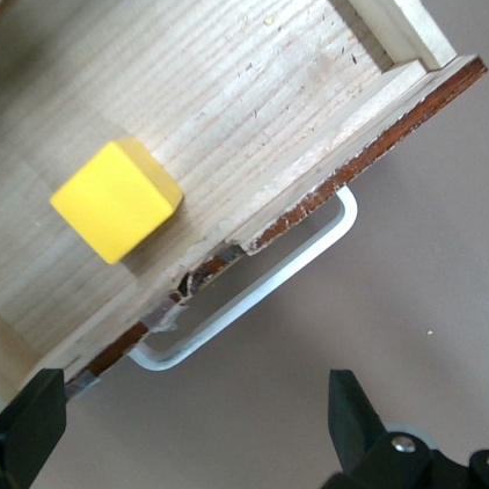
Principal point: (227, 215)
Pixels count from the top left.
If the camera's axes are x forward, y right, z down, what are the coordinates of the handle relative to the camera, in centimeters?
[27.0, 1.9, 4.4]
